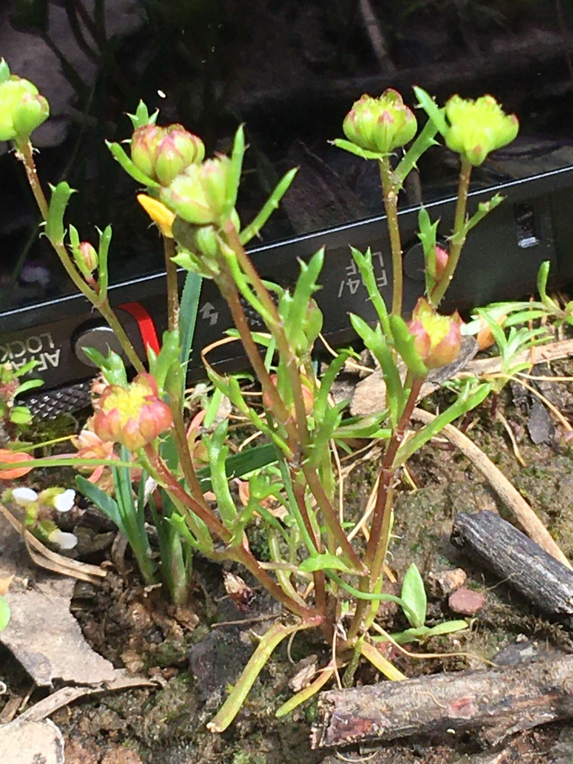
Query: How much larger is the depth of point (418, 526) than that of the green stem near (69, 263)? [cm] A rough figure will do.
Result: Around 5 centimetres
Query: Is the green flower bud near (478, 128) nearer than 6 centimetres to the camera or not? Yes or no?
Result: No
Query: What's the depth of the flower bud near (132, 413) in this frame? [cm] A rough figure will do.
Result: Around 11 centimetres
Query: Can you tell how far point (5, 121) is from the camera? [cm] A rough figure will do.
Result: Around 12 centimetres
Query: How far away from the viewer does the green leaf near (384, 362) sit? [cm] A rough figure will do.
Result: Around 12 centimetres
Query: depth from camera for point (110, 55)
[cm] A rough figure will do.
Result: Around 17 centimetres
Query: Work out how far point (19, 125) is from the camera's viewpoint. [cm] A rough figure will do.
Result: Around 12 centimetres
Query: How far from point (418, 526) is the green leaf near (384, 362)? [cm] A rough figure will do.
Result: Around 6 centimetres
